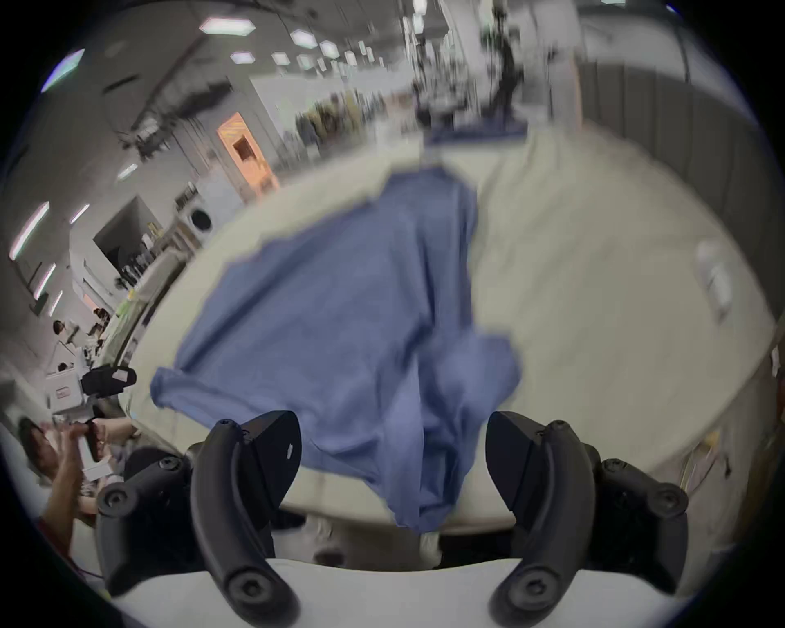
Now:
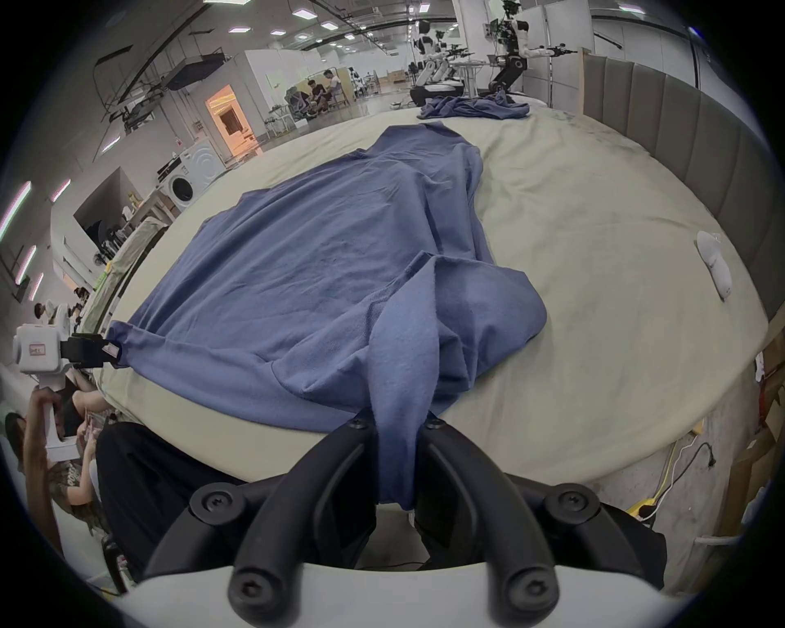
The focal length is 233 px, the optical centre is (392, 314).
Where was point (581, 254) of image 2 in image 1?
[570, 295]
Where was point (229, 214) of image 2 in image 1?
[250, 261]
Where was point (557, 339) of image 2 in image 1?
[538, 384]
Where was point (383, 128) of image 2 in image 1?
[388, 163]
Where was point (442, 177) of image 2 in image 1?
[440, 225]
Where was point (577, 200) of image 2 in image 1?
[571, 232]
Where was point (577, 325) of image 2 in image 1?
[559, 370]
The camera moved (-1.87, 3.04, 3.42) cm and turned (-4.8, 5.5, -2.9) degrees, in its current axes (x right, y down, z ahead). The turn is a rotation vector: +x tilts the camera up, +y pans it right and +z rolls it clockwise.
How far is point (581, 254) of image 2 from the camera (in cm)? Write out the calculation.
Same point in image 1: (570, 295)
Lens distortion: too large to triangulate
Depth ≈ 16.7 cm
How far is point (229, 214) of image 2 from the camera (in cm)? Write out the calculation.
Same point in image 1: (250, 261)
Lens distortion: too large to triangulate
Depth ≈ 39.2 cm
